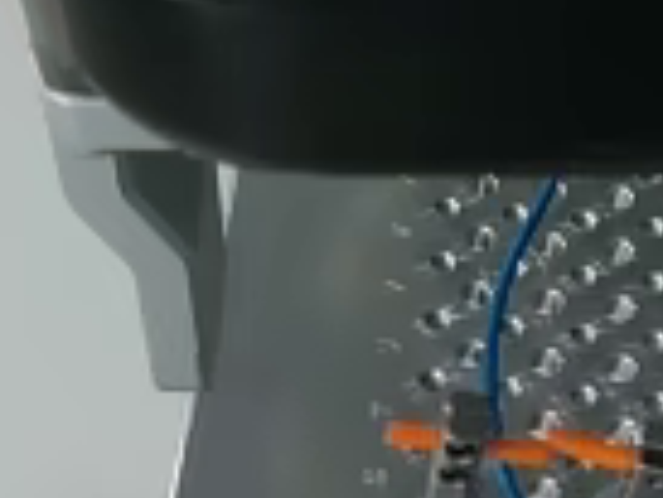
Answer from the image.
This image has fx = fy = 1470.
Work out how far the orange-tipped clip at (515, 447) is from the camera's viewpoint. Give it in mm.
197 millimeters.
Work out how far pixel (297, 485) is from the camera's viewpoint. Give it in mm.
374 millimeters.
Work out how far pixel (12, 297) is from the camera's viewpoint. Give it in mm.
414 millimeters.
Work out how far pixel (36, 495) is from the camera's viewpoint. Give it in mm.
376 millimeters.
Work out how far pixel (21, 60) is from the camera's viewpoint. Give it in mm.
474 millimeters.
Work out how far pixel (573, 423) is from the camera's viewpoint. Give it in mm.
385 millimeters.
